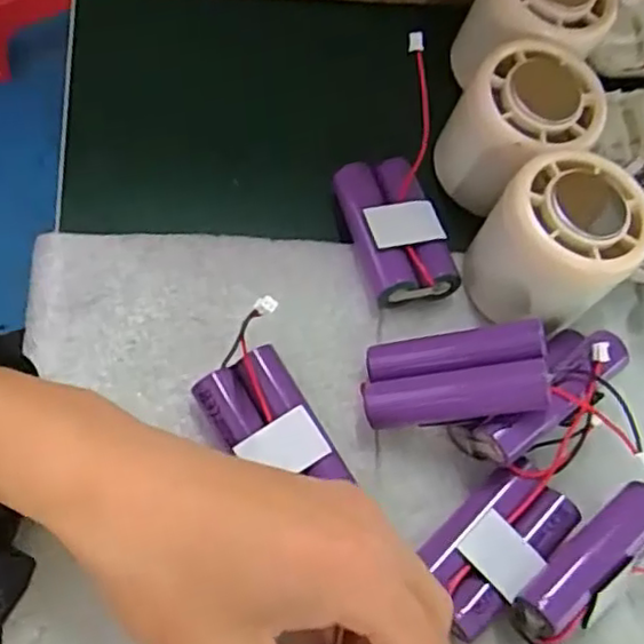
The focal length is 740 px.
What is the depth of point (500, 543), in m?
0.271
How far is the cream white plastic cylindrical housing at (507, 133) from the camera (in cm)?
32.0
